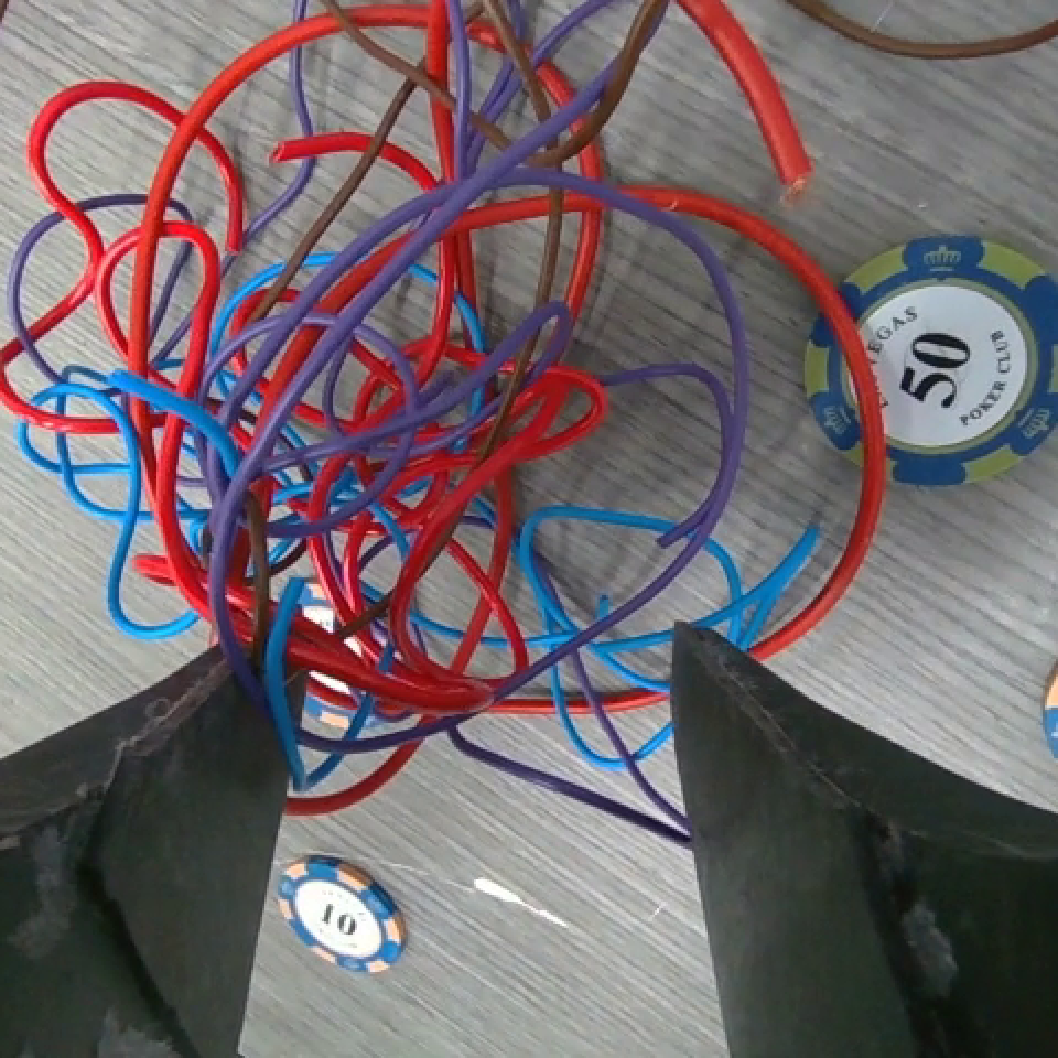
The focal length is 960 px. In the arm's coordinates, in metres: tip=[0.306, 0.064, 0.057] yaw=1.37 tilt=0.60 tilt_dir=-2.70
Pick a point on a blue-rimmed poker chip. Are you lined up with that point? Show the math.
Blue-rimmed poker chip: pixel (338, 909)
Going straight down, the gripper lands at: (579, 527)
Error right in the image ≈ -0.067 m
Error up in the image ≈ -0.130 m
Image right, in the arm's axes = (cos(yaw), sin(yaw)) = (cos(1.37), sin(1.37)) = (0.199, 0.980)
Image up, in the arm's axes = (-sin(yaw), cos(yaw)) = (-0.980, 0.199)
Move = error right · image right + error up · image up = -0.067 · (0.199, 0.980) + (-0.130) · (-0.980, 0.199) = (0.114, -0.092) m
Target = tip + move = (0.306, 0.064) + (0.114, -0.092) = (0.420, -0.028) m
Distance to move = √(0.114² + (-0.092)²) = 0.146 m
Lined up (within 0.02 m)? 0.146 ≥ 0.02, so no
